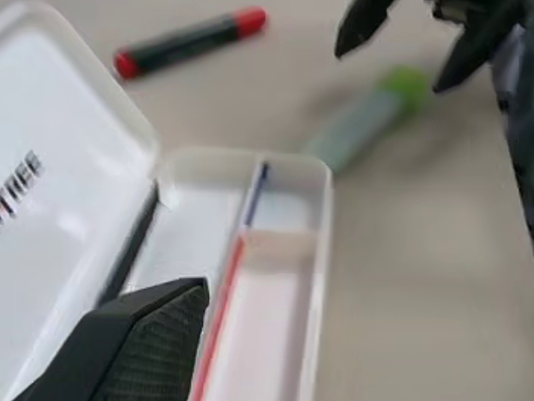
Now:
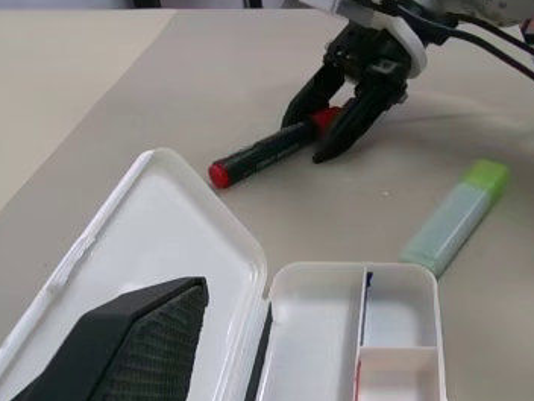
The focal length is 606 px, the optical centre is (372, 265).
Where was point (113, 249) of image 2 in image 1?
out of view
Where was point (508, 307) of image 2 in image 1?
[403, 205]
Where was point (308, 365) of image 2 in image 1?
[190, 245]
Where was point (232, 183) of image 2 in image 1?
[139, 73]
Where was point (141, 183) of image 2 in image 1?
[14, 37]
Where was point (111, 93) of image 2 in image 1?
out of view
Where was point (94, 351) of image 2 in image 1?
on the gripper
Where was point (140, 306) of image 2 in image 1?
on the gripper
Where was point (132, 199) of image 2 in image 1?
out of view
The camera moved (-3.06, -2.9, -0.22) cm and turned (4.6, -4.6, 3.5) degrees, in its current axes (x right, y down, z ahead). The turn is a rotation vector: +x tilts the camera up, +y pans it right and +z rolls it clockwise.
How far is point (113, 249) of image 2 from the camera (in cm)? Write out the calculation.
Match in image 1: out of view, so can't triangulate
Depth ≈ 23.2 cm
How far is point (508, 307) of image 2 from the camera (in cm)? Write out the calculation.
Match in image 1: (403, 205)
Lens distortion: small
Without the rotation = (403, 205) rotated by (-4.6, 4.6, -3.5) degrees = (450, 250)
Parallax in x = 450 - 508 = -58 px
Pixels from centre = 450 - 372 = 78 px
Depth = (focal length * move right - pixels from centre * move ahead) / parallax = (606 * (-3.06) - 78 * (-0.22)) / (-58) = (-1854.36 - (-17.16)) / (-58) = -1837.2 / (-58) = 31.7 cm
